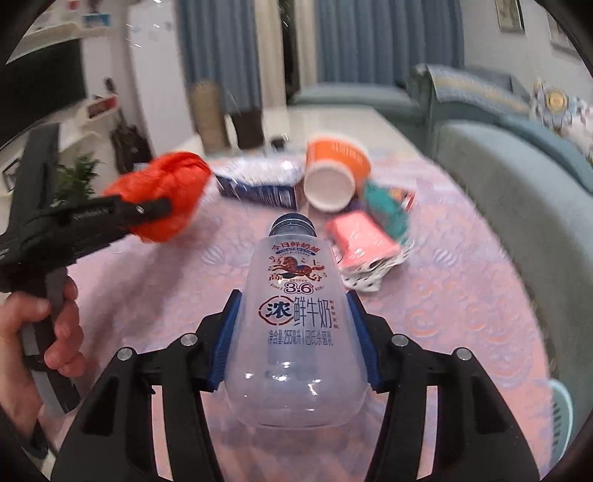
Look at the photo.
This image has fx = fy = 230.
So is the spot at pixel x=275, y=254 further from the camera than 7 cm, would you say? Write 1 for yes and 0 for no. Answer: 1
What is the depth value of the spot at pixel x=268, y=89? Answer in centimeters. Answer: About 179.4 cm
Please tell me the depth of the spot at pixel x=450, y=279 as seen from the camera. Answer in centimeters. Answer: About 17.6 cm
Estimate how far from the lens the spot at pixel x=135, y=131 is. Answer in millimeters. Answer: About 1549 mm
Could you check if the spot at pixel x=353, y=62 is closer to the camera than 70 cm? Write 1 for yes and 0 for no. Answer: 0
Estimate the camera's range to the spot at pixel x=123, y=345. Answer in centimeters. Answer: About 14.6 cm
